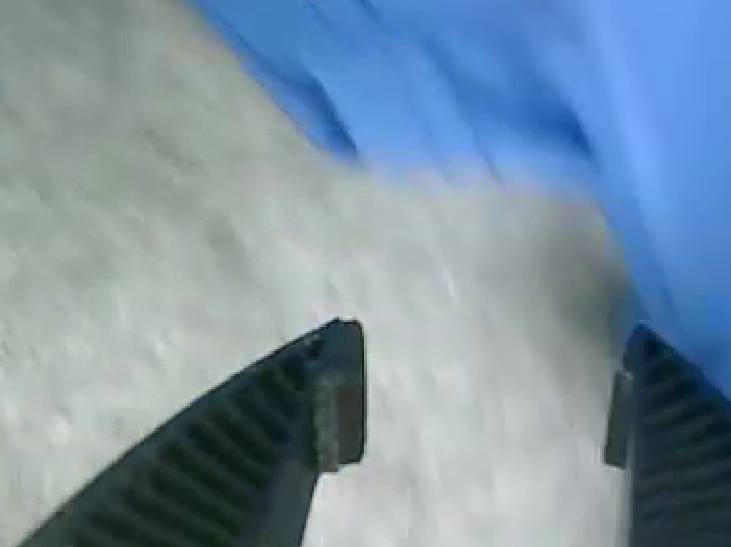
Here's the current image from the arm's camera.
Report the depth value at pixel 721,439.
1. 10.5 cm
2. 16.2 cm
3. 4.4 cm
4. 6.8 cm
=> 1.
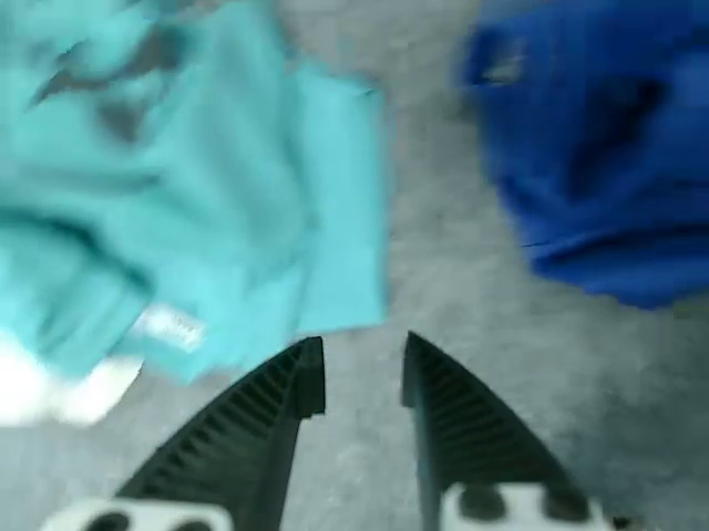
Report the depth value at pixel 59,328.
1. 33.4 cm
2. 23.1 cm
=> 2.
